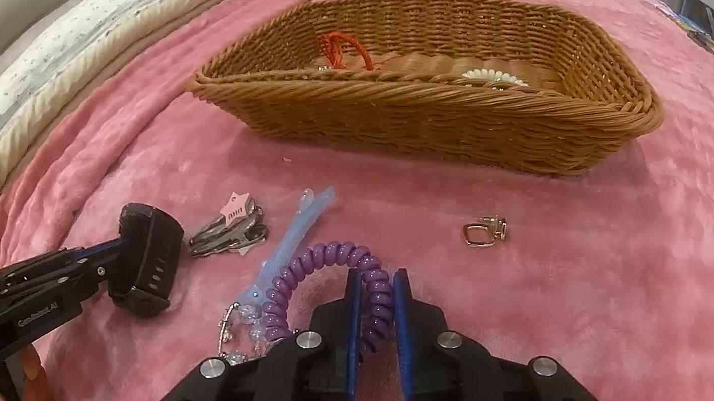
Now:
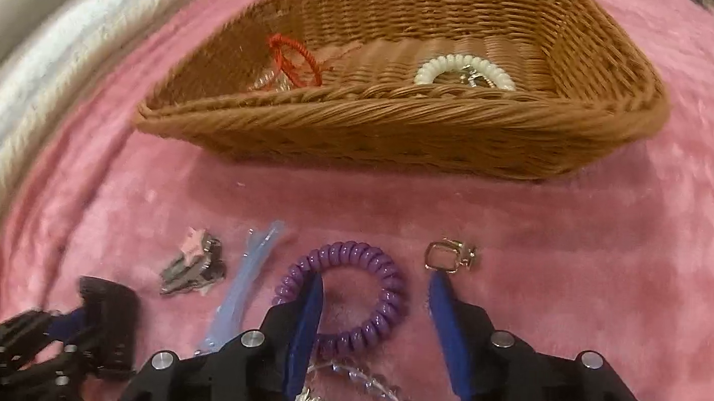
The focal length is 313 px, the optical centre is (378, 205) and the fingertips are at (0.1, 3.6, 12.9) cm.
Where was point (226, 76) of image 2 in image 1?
[274, 66]
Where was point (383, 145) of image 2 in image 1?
[429, 133]
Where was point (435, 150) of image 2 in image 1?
[474, 140]
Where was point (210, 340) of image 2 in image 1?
[252, 292]
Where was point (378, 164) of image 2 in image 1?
[419, 152]
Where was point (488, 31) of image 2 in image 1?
[513, 55]
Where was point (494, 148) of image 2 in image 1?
[526, 138]
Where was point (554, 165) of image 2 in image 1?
[572, 157]
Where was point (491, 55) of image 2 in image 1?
[515, 75]
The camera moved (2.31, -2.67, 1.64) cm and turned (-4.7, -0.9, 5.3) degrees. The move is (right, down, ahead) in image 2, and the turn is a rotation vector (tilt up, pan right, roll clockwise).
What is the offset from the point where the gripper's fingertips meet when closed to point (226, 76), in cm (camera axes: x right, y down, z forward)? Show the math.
In image 1: (274, 66)
Lens distortion: too large to triangulate
Estimated depth ≈ 21.5 cm
Right of the camera ≈ -12.2 cm
Down from the camera ≈ -10.4 cm
From the fingertips = (right, down, depth) - fingertips = (-12.2, -10.4, 21.5) - (0.1, 3.6, 12.9) = (-12.3, -14.0, 8.6) cm
Between the fingers? no
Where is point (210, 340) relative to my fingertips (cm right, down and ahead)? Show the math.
In image 1: (252, 292)
Lens distortion: too large to triangulate
Estimated depth ≈ 11.6 cm
Right of the camera ≈ -7.5 cm
Down from the camera ≈ 6.1 cm
From the fingertips = (right, down, depth) - fingertips = (-7.5, 6.1, 11.6) - (0.1, 3.6, 12.9) = (-7.6, 2.5, -1.3) cm
Between the fingers? no
